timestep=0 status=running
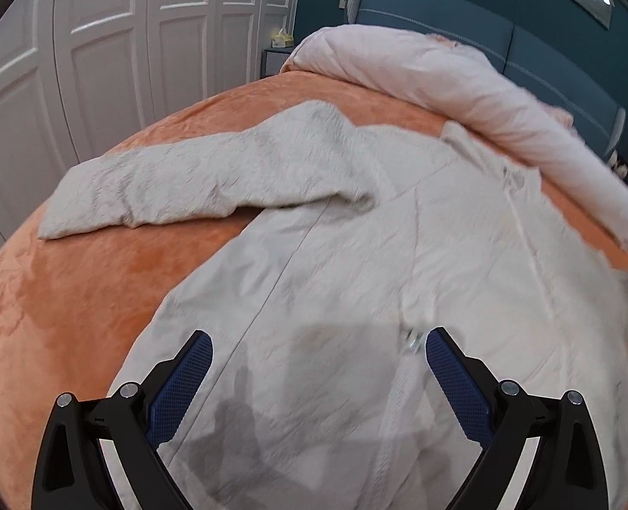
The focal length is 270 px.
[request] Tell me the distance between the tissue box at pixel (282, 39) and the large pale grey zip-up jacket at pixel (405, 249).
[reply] approx. 180.8 cm
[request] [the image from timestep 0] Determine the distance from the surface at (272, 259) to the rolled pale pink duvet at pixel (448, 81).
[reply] approx. 70.1 cm
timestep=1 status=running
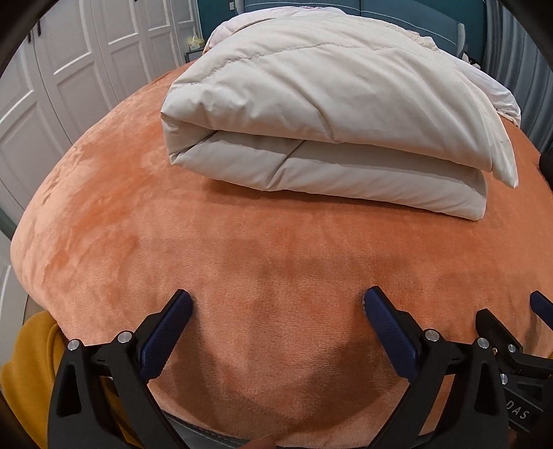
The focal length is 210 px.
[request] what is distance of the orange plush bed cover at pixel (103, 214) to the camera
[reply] approx. 15.0 cm
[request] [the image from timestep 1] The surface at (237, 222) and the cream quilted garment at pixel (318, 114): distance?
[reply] approx. 8.4 cm
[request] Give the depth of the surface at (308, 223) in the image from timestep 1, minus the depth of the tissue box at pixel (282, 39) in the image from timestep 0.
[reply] -118.6 cm
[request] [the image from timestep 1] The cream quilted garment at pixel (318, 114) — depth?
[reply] approx. 8.6 cm
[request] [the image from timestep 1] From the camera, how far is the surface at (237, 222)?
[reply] approx. 14.0 cm
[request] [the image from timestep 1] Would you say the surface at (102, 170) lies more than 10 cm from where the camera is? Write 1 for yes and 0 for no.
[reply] 1
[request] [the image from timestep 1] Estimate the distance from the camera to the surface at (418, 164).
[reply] approx. 10.9 cm
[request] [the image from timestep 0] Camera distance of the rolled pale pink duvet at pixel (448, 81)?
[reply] approx. 54.0 cm
